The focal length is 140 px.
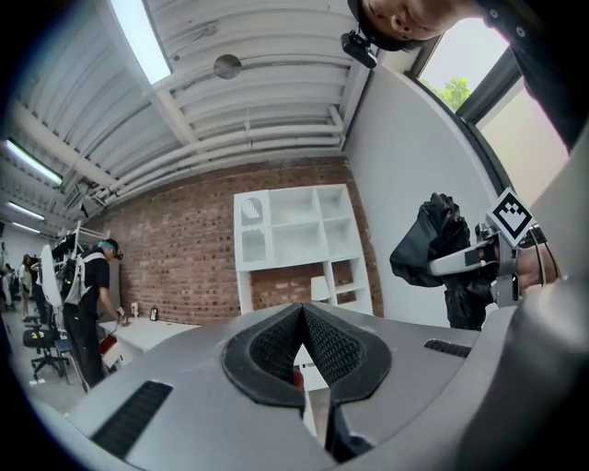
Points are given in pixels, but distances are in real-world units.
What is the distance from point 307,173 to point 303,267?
109.9 centimetres

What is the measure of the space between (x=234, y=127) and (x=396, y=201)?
6.555 feet

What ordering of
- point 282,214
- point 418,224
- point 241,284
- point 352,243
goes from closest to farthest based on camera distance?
1. point 418,224
2. point 241,284
3. point 352,243
4. point 282,214

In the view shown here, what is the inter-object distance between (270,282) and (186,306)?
0.990 m

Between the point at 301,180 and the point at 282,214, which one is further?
the point at 301,180

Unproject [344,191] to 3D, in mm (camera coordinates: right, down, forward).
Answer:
(423, -392, 1245)

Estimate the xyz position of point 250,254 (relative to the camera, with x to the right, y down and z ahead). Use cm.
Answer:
(-37.3, 16.0, 103.3)

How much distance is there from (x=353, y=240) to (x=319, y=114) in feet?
5.255

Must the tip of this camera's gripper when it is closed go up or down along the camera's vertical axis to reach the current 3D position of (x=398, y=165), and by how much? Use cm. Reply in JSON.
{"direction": "up", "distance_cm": 60.3}

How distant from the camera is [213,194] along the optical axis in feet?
4.898

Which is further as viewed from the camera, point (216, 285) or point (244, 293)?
point (216, 285)

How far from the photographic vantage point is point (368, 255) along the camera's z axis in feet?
4.574

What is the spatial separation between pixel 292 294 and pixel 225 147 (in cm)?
175.4

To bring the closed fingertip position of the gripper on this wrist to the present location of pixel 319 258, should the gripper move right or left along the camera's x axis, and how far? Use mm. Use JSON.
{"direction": "right", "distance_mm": 149}

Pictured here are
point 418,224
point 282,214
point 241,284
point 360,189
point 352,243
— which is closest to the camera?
point 418,224

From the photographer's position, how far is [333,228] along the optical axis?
1.364m

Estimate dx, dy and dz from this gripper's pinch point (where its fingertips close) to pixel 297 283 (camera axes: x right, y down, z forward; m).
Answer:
(-0.024, 0.428, 1.182)

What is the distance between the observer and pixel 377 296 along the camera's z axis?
1.273 metres

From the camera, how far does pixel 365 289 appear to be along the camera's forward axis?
1.035 m

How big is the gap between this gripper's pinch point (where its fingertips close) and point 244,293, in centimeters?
111.7

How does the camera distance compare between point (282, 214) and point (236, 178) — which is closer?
point (282, 214)

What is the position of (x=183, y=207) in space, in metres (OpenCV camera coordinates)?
(-1.442, -0.327, 1.435)

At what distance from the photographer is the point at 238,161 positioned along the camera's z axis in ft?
5.161

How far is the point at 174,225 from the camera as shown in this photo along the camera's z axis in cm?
137.0

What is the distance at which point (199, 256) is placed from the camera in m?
1.303

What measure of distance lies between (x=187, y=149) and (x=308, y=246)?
1669mm

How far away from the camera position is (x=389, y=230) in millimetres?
1150
